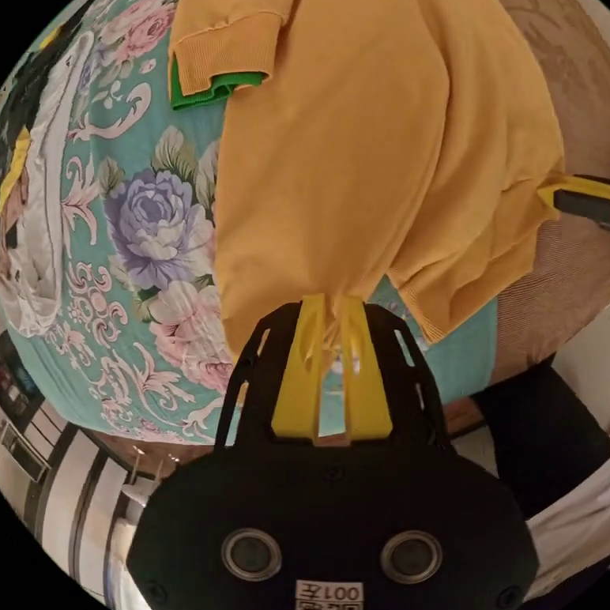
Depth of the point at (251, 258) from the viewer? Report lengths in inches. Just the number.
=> 7.6
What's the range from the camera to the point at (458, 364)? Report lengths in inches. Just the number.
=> 9.6
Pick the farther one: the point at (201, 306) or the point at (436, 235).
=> point at (201, 306)
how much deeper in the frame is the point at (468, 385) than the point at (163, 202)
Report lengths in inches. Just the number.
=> 3.5
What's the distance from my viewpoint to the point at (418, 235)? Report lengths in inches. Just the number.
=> 6.3
